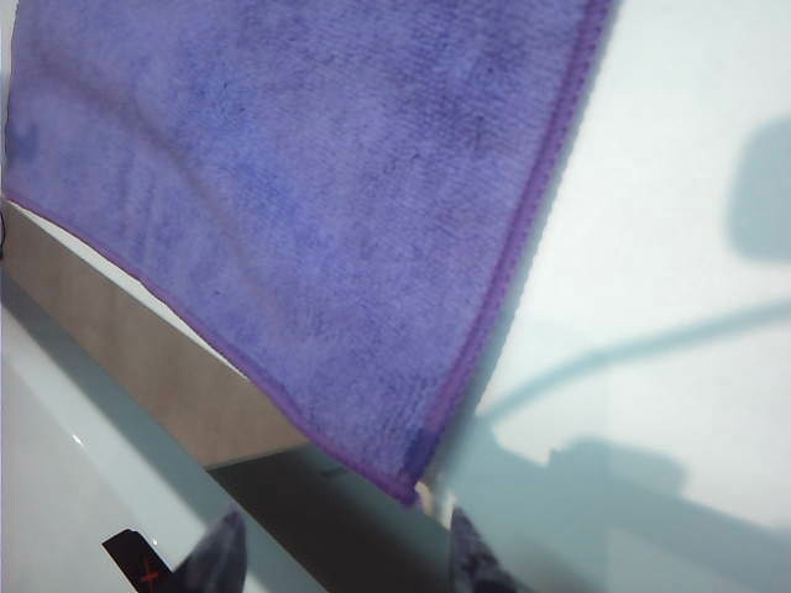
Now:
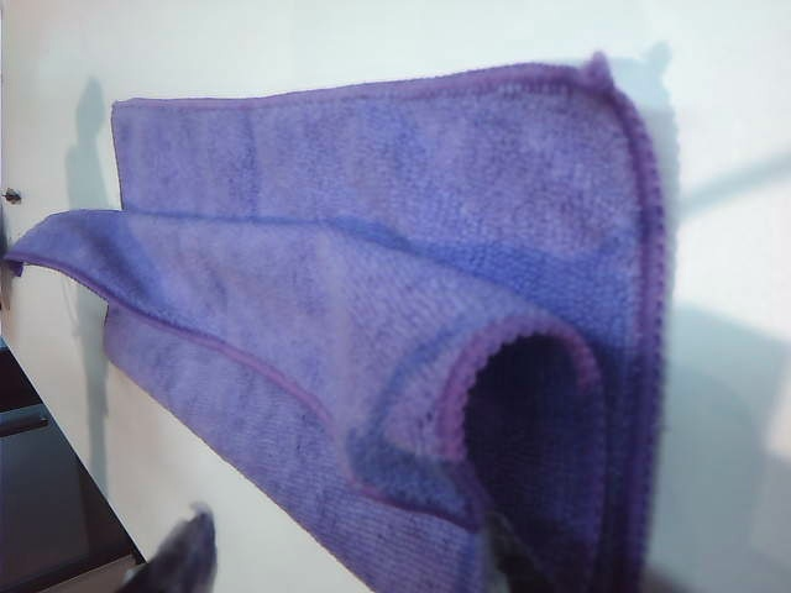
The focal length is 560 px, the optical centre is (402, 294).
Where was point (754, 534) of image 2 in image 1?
out of view
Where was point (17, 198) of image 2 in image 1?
out of view
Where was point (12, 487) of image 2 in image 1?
out of view
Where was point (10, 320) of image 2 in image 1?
out of view
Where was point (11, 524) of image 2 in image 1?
out of view
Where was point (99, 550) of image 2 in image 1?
out of view
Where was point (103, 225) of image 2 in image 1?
out of view
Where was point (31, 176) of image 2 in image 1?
out of view
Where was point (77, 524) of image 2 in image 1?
out of view
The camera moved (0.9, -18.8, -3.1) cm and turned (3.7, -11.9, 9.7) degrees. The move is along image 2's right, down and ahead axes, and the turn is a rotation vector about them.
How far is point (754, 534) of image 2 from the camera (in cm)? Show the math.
Same point in image 1: out of view, so can't triangulate
Depth ≈ 9.7 cm
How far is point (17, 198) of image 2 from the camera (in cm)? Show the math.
Same point in image 1: out of view, so can't triangulate
Depth ≈ 56.6 cm
